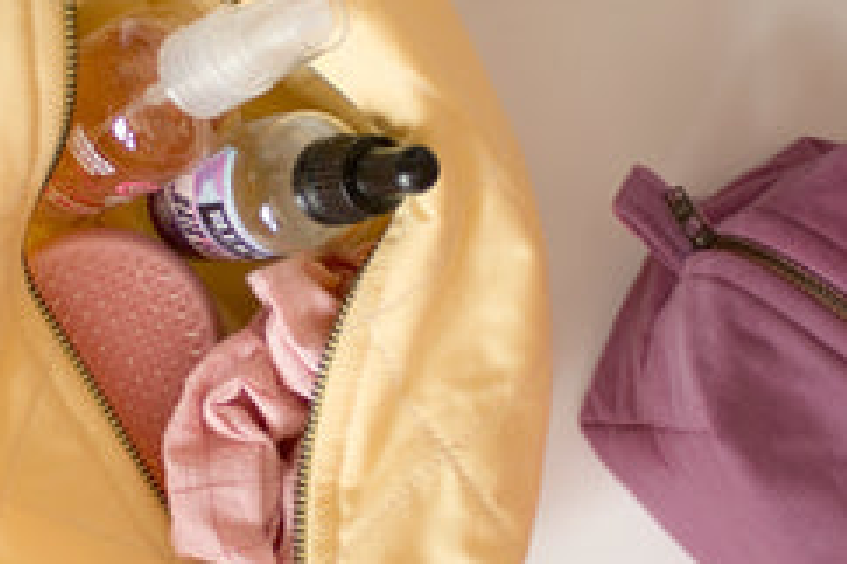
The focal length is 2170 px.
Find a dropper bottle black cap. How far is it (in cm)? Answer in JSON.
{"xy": [358, 176], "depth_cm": 54.5}
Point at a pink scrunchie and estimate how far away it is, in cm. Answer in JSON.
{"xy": [250, 425], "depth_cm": 59.8}
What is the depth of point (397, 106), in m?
0.585
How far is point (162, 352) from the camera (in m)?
0.619
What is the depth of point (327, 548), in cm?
58.9
